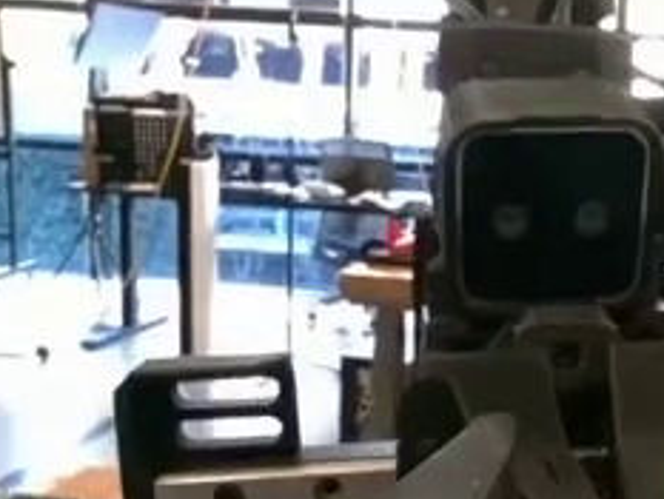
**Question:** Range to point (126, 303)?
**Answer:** The distance between the lens and point (126, 303) is 4812 millimetres.

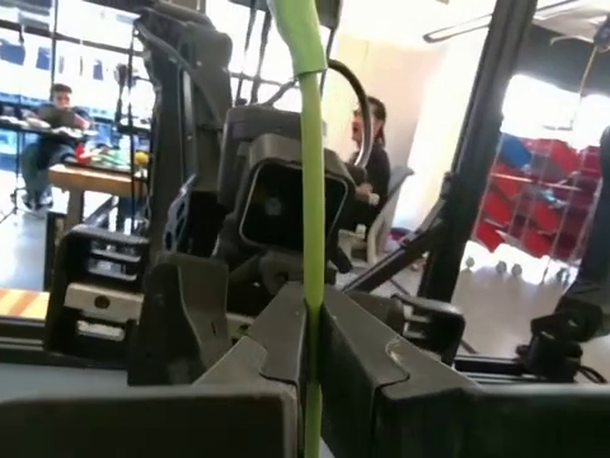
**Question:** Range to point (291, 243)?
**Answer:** The distance between the lens and point (291, 243) is 198 millimetres.

